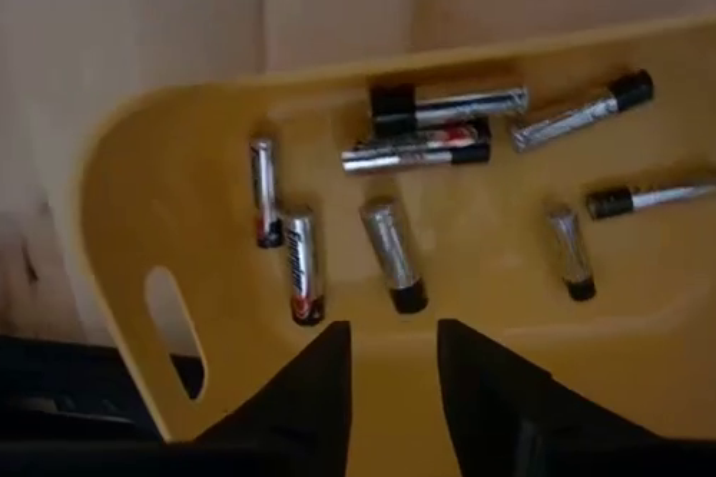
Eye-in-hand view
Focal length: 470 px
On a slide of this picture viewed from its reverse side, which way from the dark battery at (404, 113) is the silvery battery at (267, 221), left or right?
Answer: right
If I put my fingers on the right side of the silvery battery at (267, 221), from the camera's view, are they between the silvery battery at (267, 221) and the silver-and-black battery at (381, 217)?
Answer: yes
